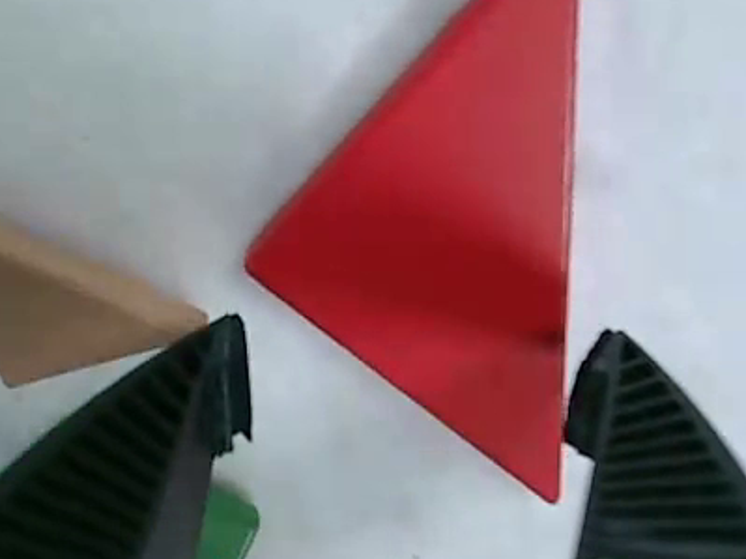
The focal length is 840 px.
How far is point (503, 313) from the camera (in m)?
0.133
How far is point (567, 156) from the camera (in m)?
0.123
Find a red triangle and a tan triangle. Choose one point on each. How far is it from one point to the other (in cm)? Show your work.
Red triangle: pixel (449, 223), depth ≈ 12.7 cm
Tan triangle: pixel (47, 300), depth ≈ 13.4 cm
Gap in the image plane ≈ 6.4 cm
Depth gap = 13.4 - 12.7 = 0.7 cm
Straight-line distance = sqrt(gap in the image plane^2 + depth gap^2) = sqrt(6.4^2 + 0.7^2) = 6.4 cm
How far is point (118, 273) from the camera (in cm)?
13.8
